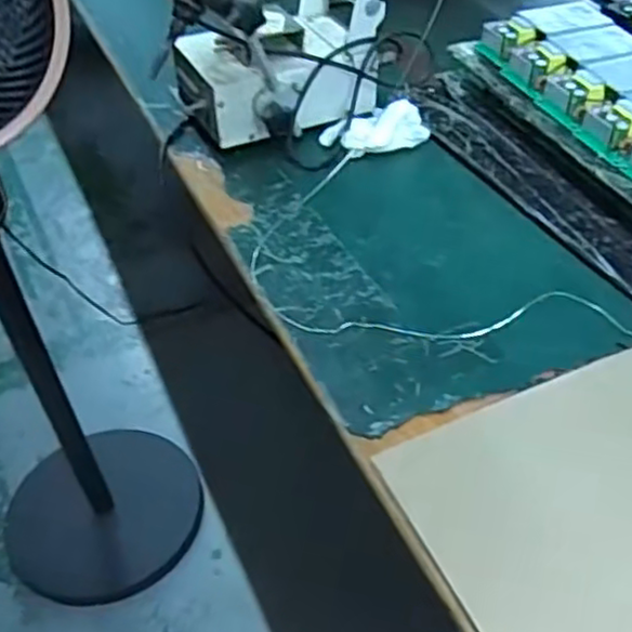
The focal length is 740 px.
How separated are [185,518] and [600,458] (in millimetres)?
921

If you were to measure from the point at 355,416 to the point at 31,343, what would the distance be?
24.49 inches

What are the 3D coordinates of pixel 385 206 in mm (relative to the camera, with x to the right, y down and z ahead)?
(65, -100, 686)

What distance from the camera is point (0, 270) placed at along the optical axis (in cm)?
91.4

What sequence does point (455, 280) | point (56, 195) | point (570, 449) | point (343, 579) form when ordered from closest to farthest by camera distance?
point (570, 449), point (455, 280), point (343, 579), point (56, 195)

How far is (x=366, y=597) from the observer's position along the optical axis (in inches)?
40.78

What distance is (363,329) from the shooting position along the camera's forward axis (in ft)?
1.911

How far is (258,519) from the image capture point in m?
1.222

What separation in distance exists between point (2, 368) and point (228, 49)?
3.375 feet

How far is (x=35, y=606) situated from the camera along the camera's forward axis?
1.185 m

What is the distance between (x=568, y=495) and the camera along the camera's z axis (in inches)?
18.65

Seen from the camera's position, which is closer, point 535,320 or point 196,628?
point 535,320

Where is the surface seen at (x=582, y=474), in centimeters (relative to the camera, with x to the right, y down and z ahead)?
(18.1, 10.7, 48.2)

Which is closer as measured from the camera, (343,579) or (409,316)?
(409,316)

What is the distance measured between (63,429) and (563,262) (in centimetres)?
83.4

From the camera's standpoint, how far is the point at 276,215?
0.686 metres

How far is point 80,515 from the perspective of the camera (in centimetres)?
126.9

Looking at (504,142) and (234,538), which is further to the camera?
(234,538)

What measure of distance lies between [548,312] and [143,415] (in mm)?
976

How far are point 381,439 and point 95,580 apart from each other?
880mm

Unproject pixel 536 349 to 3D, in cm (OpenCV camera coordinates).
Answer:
(16.9, 2.5, 55.6)

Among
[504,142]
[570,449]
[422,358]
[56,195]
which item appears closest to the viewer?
[570,449]

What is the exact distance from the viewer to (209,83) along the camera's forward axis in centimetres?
71.4
